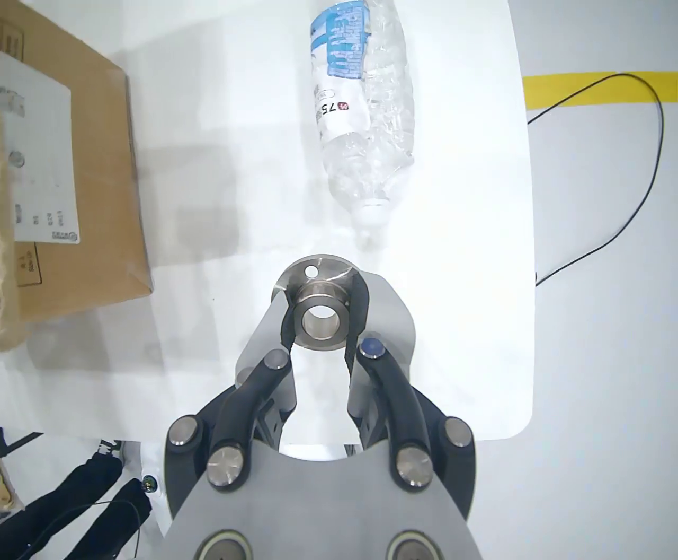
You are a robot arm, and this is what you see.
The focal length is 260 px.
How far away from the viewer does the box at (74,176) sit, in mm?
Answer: I'd estimate 200 millimeters.
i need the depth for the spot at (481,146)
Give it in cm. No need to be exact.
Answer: It's roughly 22 centimeters from the lens.
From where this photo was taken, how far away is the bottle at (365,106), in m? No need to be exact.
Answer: Roughly 0.19 meters from the viewpoint.
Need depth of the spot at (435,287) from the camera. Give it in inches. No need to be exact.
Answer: Depth: 9 inches.
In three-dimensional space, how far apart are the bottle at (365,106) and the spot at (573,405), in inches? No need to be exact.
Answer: It comes to 44 inches.
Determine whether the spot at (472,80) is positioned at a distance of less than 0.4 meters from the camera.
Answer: Yes
